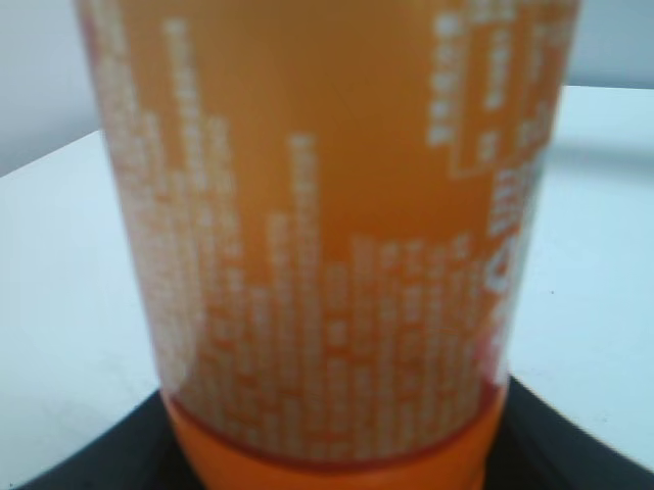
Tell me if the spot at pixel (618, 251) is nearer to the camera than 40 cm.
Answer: Yes.
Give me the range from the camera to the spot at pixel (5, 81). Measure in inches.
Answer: 17.6 in.
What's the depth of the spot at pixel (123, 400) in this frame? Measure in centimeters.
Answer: 20.4 cm.
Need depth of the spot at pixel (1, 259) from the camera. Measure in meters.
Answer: 0.305 m.
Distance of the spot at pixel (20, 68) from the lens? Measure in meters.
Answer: 0.456 m.
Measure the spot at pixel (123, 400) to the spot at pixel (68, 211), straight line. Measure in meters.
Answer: 0.195 m.
